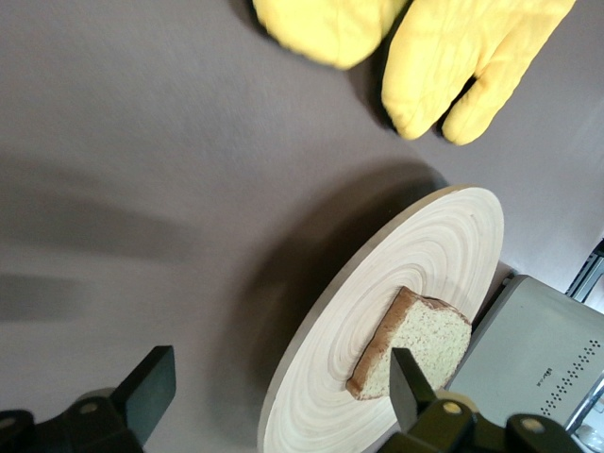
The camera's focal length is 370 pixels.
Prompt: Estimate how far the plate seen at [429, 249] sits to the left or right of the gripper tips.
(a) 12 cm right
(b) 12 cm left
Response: (a) 12 cm right

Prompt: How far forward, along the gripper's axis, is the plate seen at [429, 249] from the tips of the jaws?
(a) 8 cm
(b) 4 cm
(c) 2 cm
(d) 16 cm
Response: (d) 16 cm

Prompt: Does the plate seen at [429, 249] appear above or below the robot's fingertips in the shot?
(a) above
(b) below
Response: (a) above

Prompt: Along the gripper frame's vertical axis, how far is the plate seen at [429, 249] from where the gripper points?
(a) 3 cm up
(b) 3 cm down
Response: (a) 3 cm up

